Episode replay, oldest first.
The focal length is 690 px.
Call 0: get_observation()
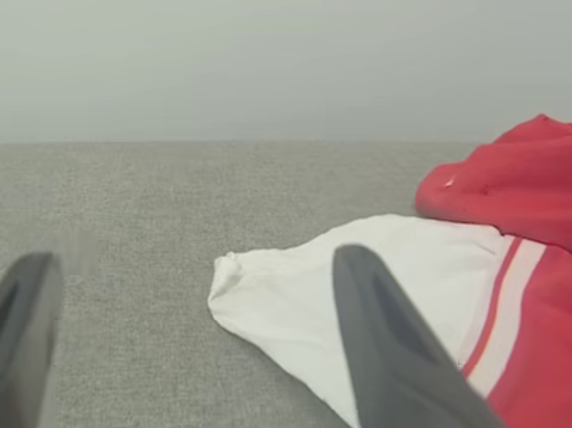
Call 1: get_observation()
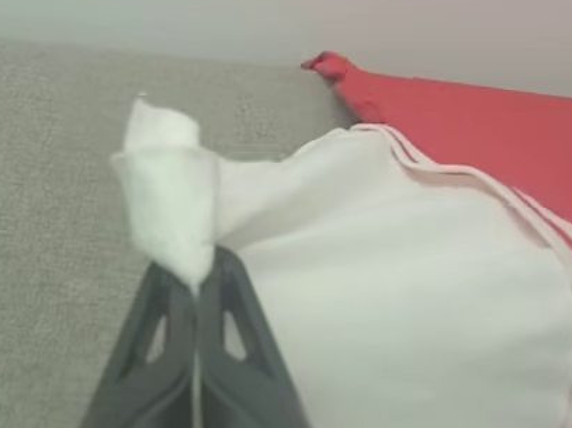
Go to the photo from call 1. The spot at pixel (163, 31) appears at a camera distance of 55 cm.
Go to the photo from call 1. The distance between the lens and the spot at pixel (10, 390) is 19 cm.
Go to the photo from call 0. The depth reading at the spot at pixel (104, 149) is 45 cm.
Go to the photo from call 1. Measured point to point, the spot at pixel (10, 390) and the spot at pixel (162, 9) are 41 cm apart.
